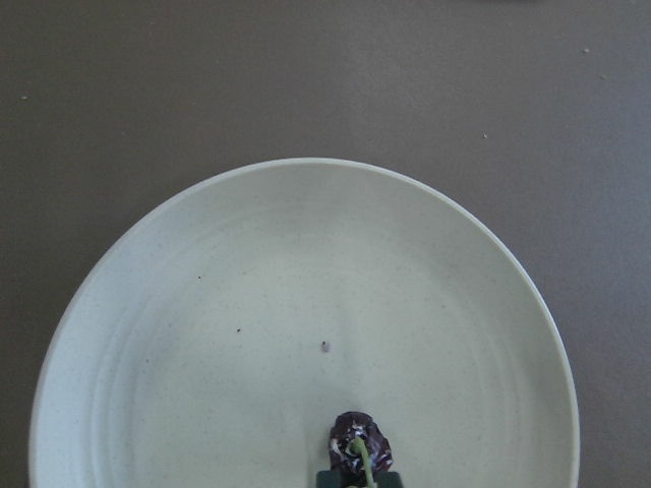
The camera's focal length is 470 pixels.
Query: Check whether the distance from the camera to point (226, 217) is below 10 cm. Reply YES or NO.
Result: NO.
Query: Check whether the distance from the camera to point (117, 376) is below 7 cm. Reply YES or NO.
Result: NO.
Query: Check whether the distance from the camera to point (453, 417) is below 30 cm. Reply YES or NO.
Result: YES.
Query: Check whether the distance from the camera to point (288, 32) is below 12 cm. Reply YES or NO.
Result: NO.
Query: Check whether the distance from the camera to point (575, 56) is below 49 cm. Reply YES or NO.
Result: YES.
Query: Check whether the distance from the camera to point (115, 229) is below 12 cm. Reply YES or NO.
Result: NO.
